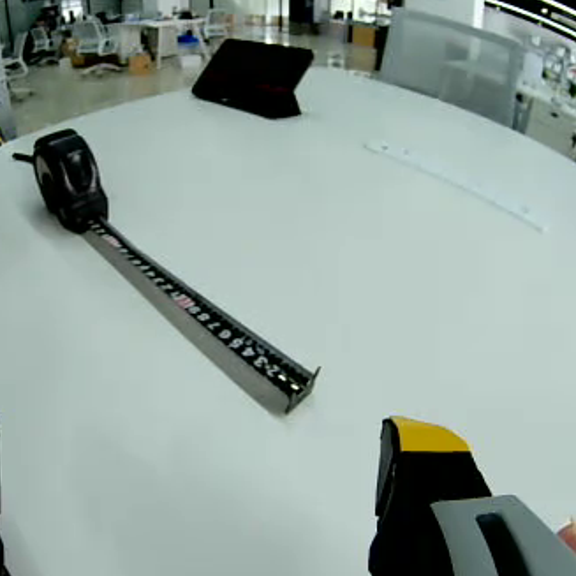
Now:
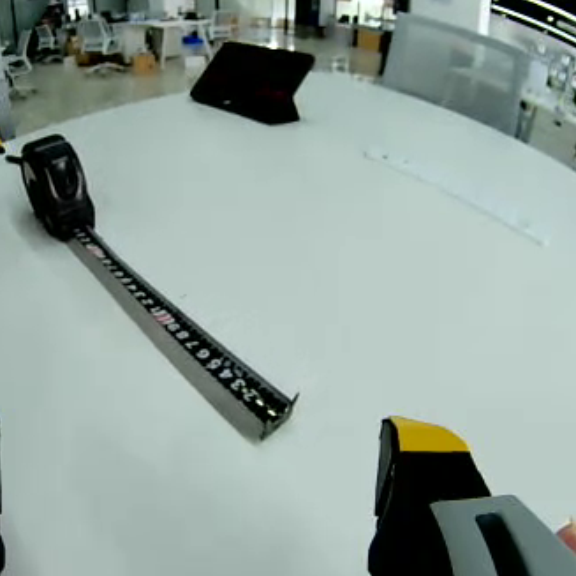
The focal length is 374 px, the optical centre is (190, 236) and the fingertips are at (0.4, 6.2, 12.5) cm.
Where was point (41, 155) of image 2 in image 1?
[55, 149]
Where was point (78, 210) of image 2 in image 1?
[91, 202]
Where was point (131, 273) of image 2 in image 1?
[148, 261]
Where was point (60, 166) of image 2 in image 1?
[75, 159]
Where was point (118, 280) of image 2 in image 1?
[136, 268]
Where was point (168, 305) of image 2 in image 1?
[187, 290]
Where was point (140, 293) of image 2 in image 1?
[158, 279]
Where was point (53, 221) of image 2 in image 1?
[67, 213]
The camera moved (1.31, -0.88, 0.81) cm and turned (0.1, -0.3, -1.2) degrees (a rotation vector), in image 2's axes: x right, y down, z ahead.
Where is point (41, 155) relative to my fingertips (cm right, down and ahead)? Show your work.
In image 1: (55, 149)
Lens distortion: too large to triangulate
Estimated depth ≈ 31.0 cm
Right of the camera ≈ -13.3 cm
Down from the camera ≈ -7.2 cm
Offset = (right, down, depth) − fingertips = (-13.3, -7.2, 31.0) − (0.4, 6.2, 12.5) = (-13.7, -13.4, 18.5) cm
Would the fingertips close on that exact spot? no
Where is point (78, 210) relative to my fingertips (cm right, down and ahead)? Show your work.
In image 1: (91, 202)
Lens distortion: too large to triangulate
Estimated depth ≈ 32.6 cm
Right of the camera ≈ -10.1 cm
Down from the camera ≈ -2.4 cm
Offset = (right, down, depth) − fingertips = (-10.1, -2.4, 32.6) − (0.4, 6.2, 12.5) = (-10.5, -8.6, 20.1) cm
Would the fingertips close on that exact spot? no
